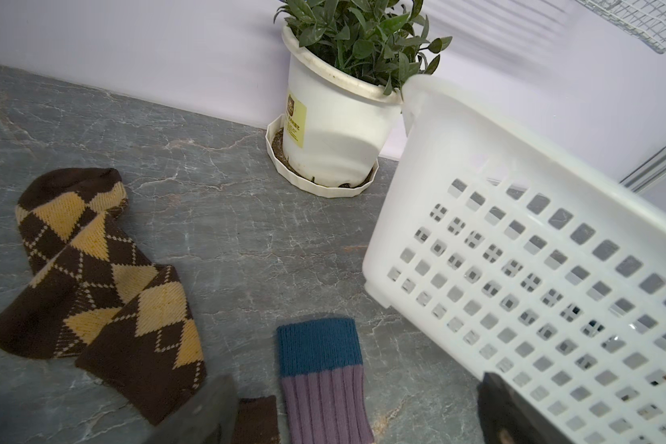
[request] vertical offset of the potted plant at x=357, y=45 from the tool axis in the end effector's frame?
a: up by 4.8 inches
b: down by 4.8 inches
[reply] a
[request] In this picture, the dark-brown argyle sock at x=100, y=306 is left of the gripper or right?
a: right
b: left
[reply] b
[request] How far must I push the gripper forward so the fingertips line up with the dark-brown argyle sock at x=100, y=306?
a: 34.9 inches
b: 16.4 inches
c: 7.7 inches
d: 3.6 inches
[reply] d
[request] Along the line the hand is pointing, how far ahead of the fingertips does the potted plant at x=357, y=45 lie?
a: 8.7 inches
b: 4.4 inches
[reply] a
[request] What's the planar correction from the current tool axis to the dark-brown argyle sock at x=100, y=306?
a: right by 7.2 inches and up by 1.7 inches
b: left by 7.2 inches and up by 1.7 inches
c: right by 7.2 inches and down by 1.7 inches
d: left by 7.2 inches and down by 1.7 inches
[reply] d
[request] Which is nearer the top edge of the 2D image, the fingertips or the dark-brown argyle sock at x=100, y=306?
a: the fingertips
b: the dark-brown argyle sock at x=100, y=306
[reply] b
